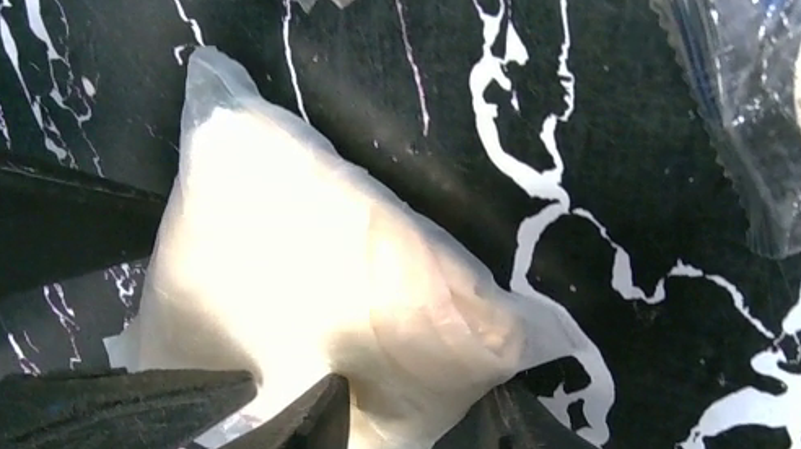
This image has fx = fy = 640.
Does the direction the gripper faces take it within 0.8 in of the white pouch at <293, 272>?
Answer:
nope
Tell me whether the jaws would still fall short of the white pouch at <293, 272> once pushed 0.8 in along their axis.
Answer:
nope
